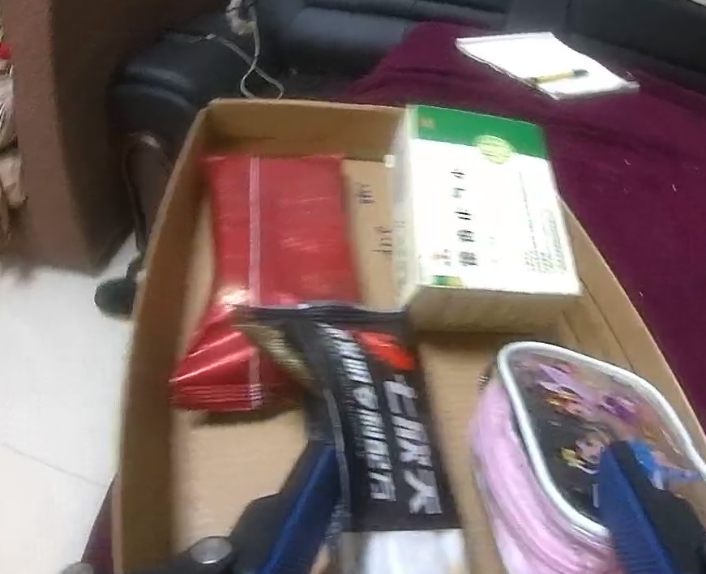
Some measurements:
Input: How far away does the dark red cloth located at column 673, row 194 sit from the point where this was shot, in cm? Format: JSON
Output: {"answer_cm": 36.7}
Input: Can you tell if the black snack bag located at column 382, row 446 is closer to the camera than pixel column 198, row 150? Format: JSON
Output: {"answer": true}
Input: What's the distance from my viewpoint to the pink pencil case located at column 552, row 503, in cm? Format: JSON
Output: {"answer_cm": 11.4}
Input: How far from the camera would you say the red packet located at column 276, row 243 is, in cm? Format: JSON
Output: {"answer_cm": 22.0}
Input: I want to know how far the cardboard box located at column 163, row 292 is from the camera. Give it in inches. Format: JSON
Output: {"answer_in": 7.9}
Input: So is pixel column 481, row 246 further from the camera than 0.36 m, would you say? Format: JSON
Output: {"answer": false}
